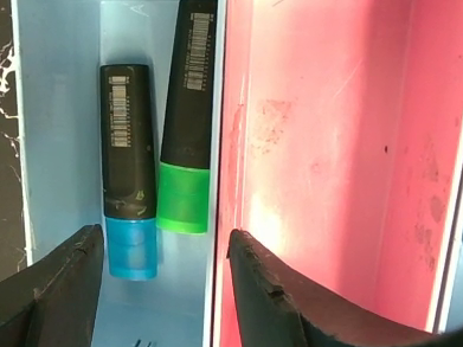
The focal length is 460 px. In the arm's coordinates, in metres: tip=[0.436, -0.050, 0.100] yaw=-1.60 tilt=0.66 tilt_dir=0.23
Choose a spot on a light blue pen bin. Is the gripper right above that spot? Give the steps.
Light blue pen bin: at (82, 17)
Spot straight below the gripper: (195, 185)
Offset right in the picture ≈ -0.052 m
Offset up in the picture ≈ 0.074 m
Picture right, in the arm's axes = (cos(yaw), sin(yaw)) = (cos(-1.60), sin(-1.60)) = (-0.029, -1.000)
Picture up, in the arm's axes = (-sin(yaw), cos(yaw)) = (1.000, -0.029)
Move = offset right × picture right + offset up × picture up = -0.052 × (-0.029, -1.000) + 0.074 × (1.000, -0.029) = (0.076, 0.050) m
New position = tip + move = (0.436, -0.050) + (0.076, 0.050) = (0.512, 0.000) m
Distance to move = √(0.076² + 0.050²) = 0.091 m
Lined up (within 0.02 m)? 0.091 ≥ 0.02, so no
